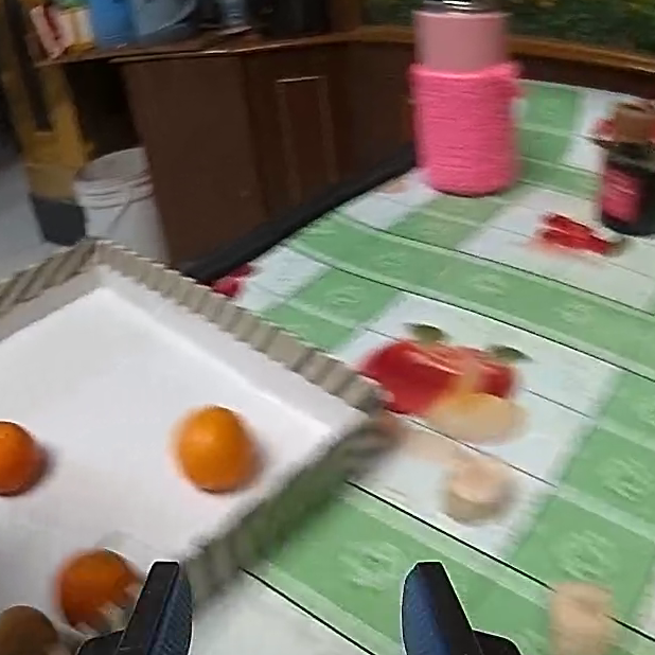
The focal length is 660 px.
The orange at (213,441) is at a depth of 25.7 cm.
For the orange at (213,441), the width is 3.1 cm.
